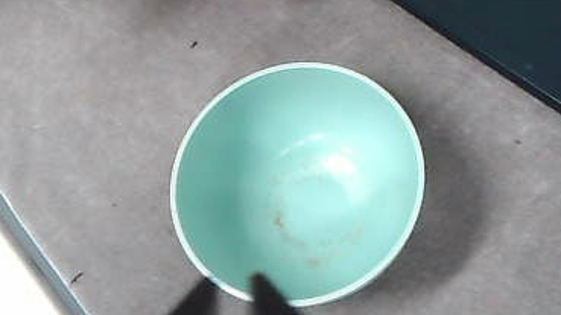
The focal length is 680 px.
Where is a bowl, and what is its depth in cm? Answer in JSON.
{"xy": [298, 172], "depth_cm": 37.1}
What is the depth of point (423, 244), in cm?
34.3
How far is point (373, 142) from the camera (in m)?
0.34
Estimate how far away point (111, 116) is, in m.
0.43
